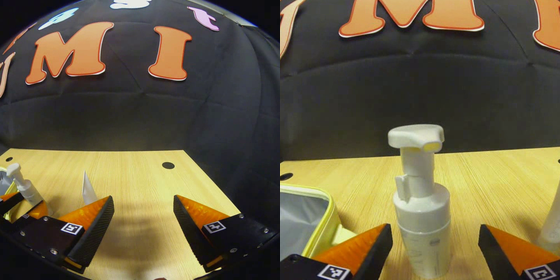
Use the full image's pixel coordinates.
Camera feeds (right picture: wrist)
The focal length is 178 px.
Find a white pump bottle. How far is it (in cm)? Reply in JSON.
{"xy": [421, 214], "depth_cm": 11.6}
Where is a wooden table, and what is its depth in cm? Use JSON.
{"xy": [481, 180], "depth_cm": 39.8}
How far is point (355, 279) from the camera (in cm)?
6.5
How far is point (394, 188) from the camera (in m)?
0.383
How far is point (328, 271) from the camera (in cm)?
6.1
